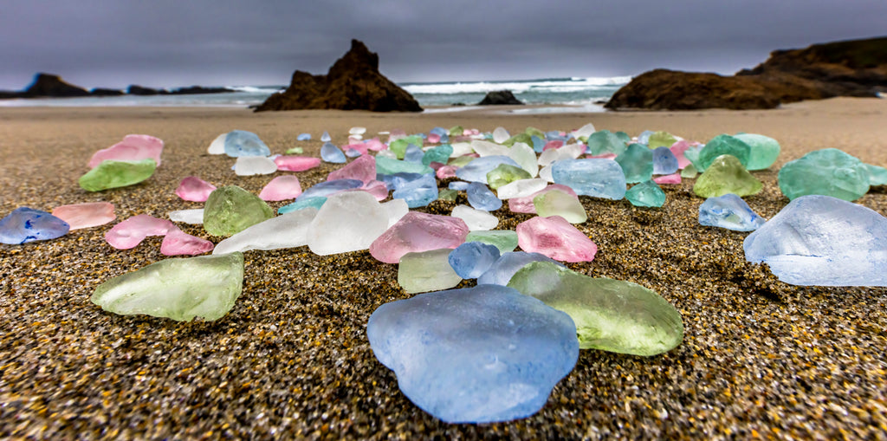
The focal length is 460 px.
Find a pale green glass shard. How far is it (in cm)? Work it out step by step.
Location: (604, 309)
Edges: (515, 274), (682, 340)
Apparent span = √((682 - 515)² + (340 - 274)²) = 180 px
Real span ≈ 3.1 cm
Distance from the camera = focal length × real span / apparent span = 460 × 3.1 / 180 = 7.9 cm
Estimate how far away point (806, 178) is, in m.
0.147
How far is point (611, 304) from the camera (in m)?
0.081
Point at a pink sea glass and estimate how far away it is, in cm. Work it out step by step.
Location: (418, 236)
Edges: (370, 248), (468, 225)
Apparent span = √((468 - 370)² + (248 - 225)²) = 101 px
Real span ≈ 2.4 cm
Distance from the camera = focal length × real span / apparent span = 460 × 2.4 / 101 = 10.9 cm
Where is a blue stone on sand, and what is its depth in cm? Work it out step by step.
Location: (475, 353)
Edges: (370, 343), (576, 359)
Apparent span = √((576 - 370)² + (359 - 343)²) = 207 px
Real span ≈ 3.1 cm
Distance from the camera = focal length × real span / apparent span = 460 × 3.1 / 207 = 6.9 cm
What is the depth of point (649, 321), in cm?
7.9
